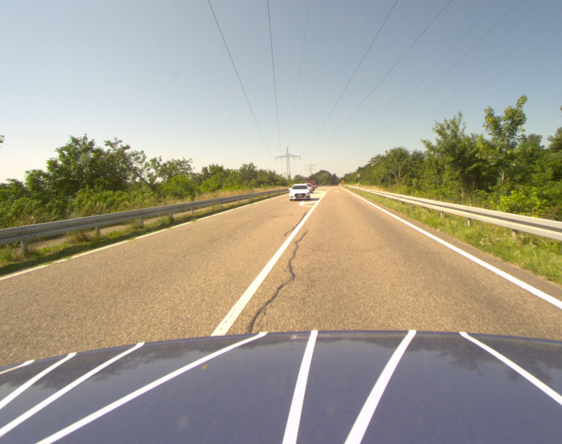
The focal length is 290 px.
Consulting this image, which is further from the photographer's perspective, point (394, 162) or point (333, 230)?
point (394, 162)

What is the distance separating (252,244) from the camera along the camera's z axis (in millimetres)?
8320

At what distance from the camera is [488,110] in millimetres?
13248

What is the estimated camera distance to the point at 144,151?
28030 mm

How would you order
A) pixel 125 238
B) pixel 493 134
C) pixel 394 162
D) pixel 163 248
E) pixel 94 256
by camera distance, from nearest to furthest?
1. pixel 94 256
2. pixel 163 248
3. pixel 125 238
4. pixel 493 134
5. pixel 394 162

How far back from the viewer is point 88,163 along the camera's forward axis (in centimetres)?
2440

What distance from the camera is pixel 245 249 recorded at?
782 centimetres

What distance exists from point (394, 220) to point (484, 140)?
7346 mm

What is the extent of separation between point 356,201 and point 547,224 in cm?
1479

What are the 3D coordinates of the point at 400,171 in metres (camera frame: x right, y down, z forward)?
(16.99, -7.15, 38.78)

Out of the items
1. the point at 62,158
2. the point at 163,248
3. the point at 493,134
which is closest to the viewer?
the point at 163,248

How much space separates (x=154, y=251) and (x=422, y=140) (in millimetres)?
19620

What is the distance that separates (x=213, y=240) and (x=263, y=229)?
219cm

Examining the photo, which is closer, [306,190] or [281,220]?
[281,220]

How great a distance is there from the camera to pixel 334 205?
65.2 feet

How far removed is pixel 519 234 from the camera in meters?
5.08

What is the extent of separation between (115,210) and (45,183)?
10605 mm

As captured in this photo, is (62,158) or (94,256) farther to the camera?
(62,158)

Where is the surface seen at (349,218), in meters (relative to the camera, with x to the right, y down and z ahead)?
(3.11, -0.17, 12.69)

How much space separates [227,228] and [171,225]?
7.69 ft

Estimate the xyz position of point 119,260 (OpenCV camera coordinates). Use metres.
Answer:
(-3.62, 0.83, 7.28)

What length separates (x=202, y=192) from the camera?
1286 inches

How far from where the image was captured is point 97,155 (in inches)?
1011
